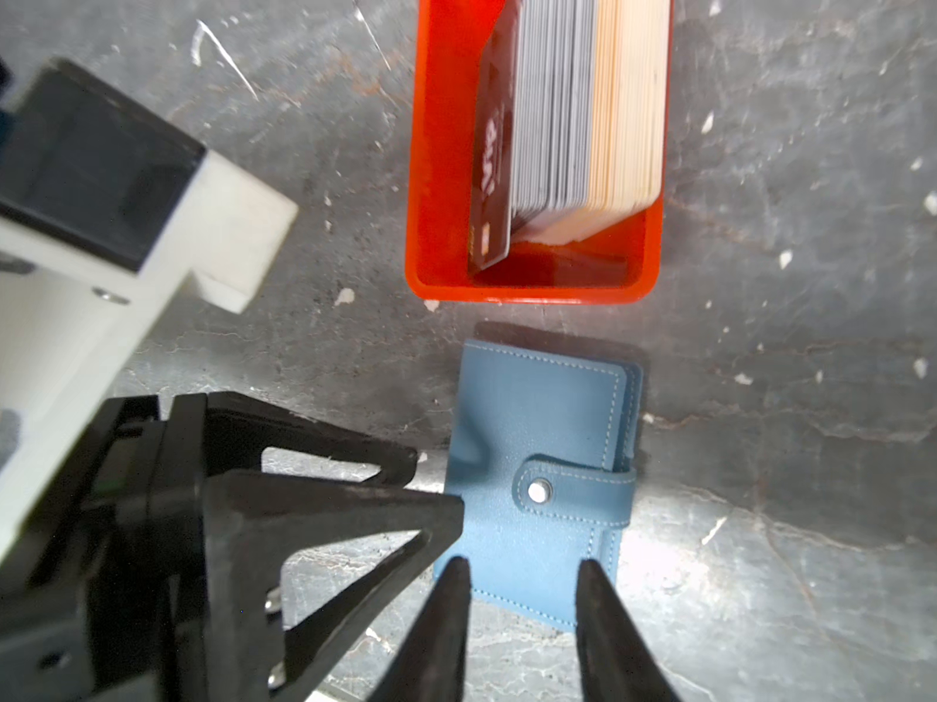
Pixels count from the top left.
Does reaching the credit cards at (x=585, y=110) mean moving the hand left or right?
right
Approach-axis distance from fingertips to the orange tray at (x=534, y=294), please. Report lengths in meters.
0.074 meters
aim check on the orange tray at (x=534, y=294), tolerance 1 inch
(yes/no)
no
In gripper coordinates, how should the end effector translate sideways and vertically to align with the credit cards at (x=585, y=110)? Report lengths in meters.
right: 0.023 meters, then up: 0.096 meters
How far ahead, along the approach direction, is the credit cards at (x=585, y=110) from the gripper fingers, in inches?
3.6 inches
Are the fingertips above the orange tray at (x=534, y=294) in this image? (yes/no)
no
